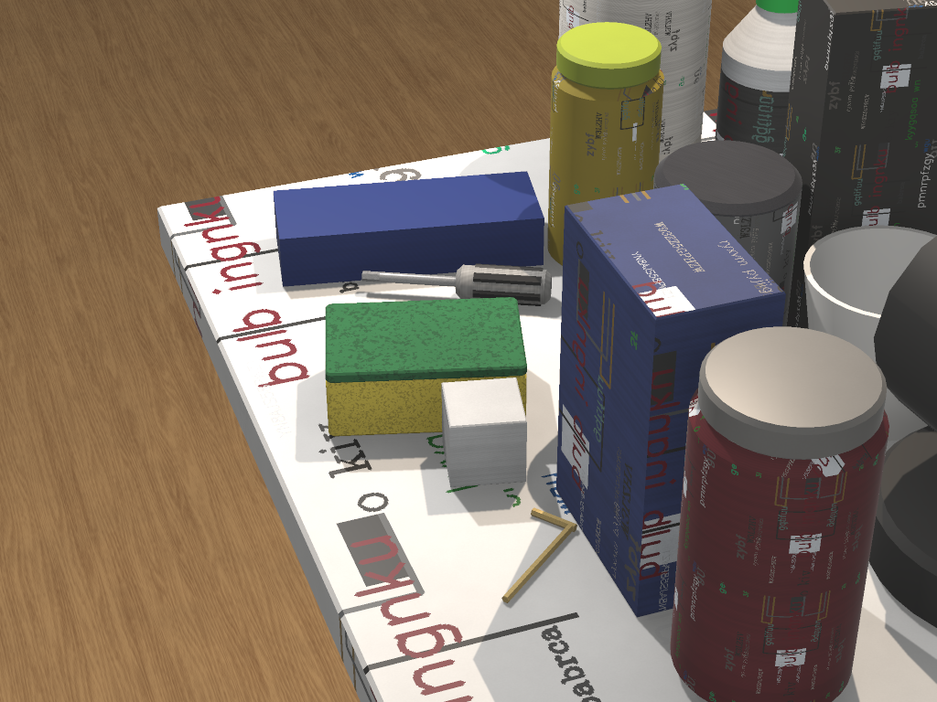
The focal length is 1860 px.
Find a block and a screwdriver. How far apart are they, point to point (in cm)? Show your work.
Block: pixel (407, 227), depth ≈ 104.5 cm
Screwdriver: pixel (482, 281), depth ≈ 102.5 cm
Gap across the image ≈ 5.2 cm
Depth gap = 104.5 − 102.5 = 2.0 cm
Total distance = √(gap across the image² + depth gap²) = √(5.2² + 2.0²) = 5.6 cm
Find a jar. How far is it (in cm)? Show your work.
Location: (602, 118)
Opposite edges: (550, 143), (659, 145)
Span in pixels = √((659 − 550)² + (145 − 143)²) = 109 px
True span ≈ 6.0 cm
Depth = focal length × true span / span in pixels = 1860 × 6.0 / 109 = 102.4 cm
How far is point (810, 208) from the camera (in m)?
0.95
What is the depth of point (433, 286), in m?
1.05
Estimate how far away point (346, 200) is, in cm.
107.0
